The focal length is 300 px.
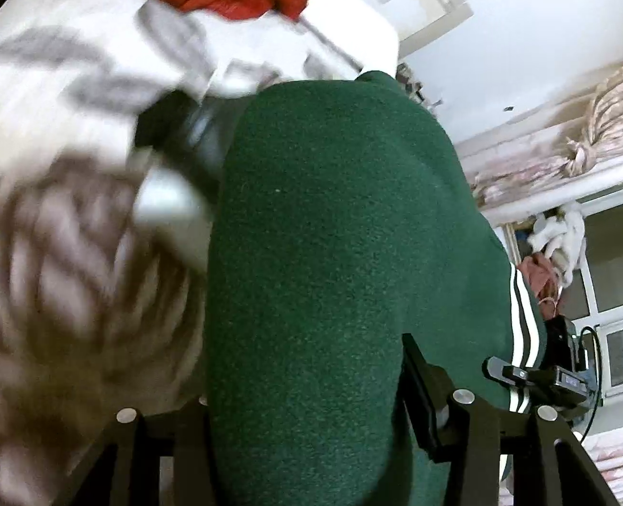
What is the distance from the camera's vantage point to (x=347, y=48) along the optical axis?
86.4 cm

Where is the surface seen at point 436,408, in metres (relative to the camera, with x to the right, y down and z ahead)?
(0.033, 0.042, 0.067)

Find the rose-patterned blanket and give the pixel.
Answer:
(45, 272)

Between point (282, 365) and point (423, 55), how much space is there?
1.73 meters

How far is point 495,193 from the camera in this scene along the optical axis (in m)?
1.28

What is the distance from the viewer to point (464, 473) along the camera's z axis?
43 mm

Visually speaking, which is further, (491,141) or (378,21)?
(491,141)

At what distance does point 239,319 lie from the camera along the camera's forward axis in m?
0.07

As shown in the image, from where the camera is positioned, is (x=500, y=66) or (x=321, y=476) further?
(x=500, y=66)

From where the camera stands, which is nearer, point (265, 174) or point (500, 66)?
point (265, 174)

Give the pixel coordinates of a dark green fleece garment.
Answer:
[332, 235]

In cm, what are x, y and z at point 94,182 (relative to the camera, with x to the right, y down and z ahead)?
(-22.9, -7.5, 24.3)

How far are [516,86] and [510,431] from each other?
2113mm

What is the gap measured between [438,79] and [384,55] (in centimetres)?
65.6

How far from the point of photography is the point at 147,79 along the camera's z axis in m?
0.31

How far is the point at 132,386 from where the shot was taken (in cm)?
21.7

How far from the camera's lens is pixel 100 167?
252 mm

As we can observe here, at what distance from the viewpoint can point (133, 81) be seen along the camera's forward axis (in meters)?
0.29
